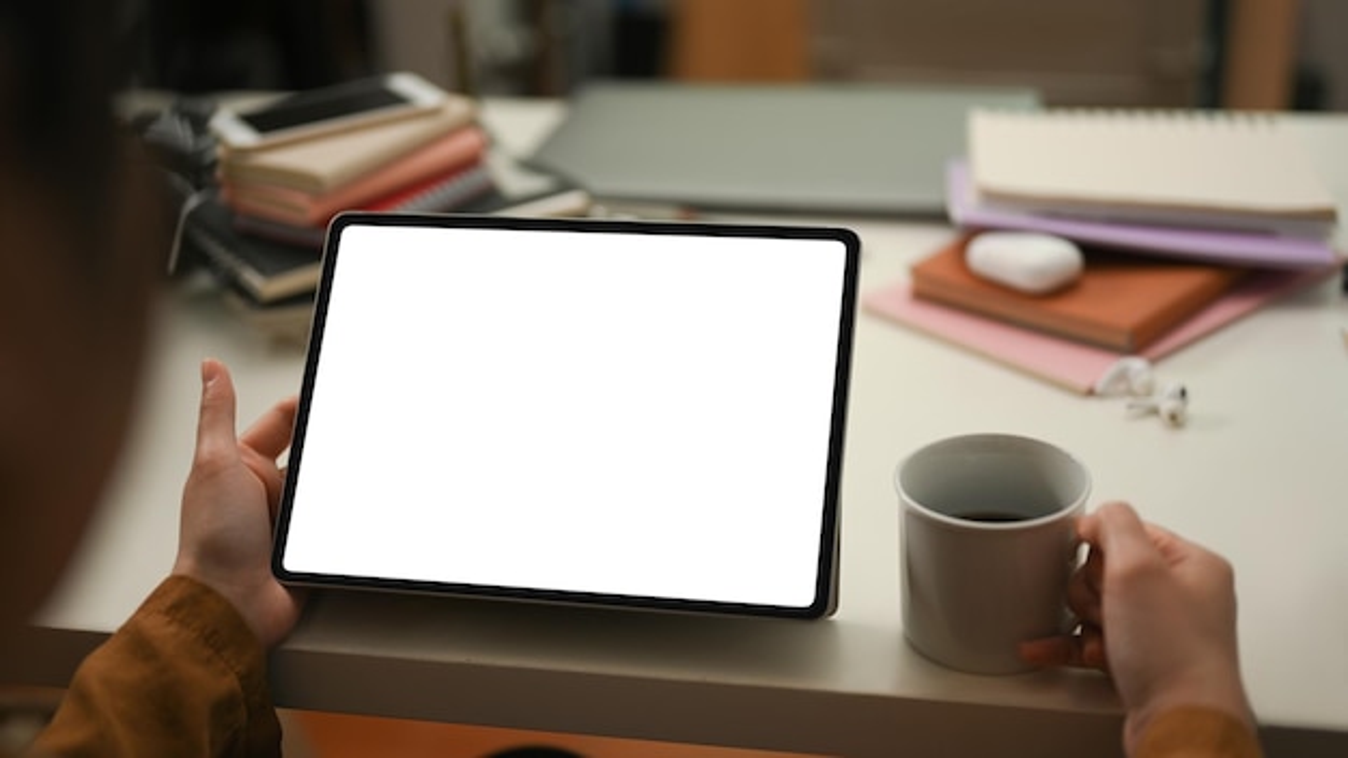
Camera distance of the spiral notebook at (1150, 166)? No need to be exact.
130 centimeters
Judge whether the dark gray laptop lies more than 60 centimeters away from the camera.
Yes
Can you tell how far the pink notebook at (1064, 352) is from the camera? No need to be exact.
118 centimeters
